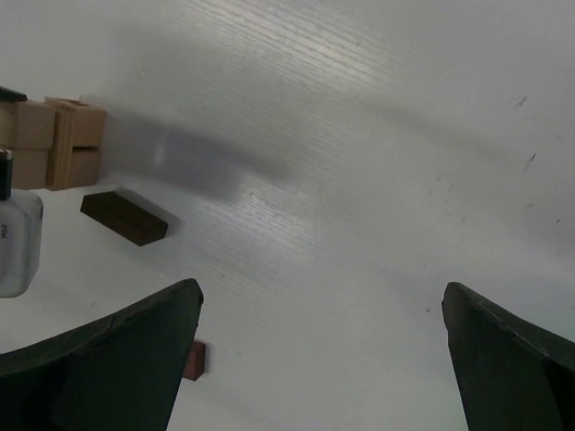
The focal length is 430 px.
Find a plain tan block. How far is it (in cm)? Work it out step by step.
Pixel: (14, 125)
Edge pixels: (17, 103), (17, 149)
Size in pixels = 149 - 103 = 46 px
Real size ≈ 2.9 cm
Distance = focal length · real size / size in pixels = 430 · 2.9 / 46 = 27.1 cm
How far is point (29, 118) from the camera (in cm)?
27.9
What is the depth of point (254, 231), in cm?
32.9
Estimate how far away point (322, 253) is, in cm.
31.8
